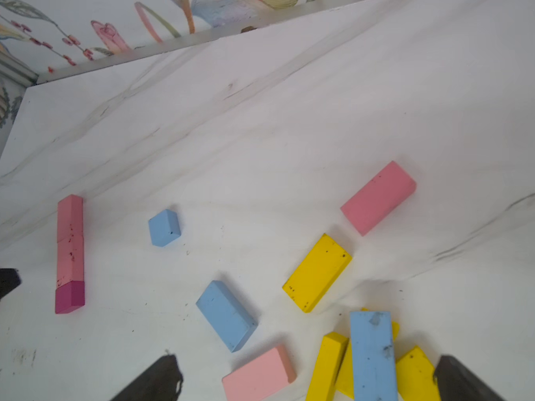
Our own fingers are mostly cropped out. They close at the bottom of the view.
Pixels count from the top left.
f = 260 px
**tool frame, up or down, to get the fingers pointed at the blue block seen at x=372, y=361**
Go down.

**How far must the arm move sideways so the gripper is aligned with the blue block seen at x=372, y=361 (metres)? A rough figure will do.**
0.05 metres right, roughly.

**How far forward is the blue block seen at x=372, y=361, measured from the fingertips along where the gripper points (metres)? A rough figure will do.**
0.06 metres from the fingertips.

